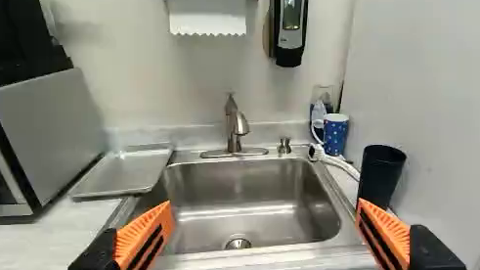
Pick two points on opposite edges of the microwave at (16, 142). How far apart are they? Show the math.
Actual size ≈ 29.9 cm
Edges: (6, 86), (30, 213)
Size in the image = sqrt((30 - 6)^2 + (213 - 86)^2) = 129 px
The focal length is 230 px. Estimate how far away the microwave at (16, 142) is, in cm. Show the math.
Distance from the camera = focal length * actual size / size in the image = 230 * 29.9 / 129 = 53.3 cm
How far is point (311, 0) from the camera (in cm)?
77.9
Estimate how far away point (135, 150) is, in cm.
92.3
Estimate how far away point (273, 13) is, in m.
0.738
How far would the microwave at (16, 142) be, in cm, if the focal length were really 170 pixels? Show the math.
Distance from the camera = focal length * actual size / size in the image = 170 * 29.9 / 129 = 39.4 cm
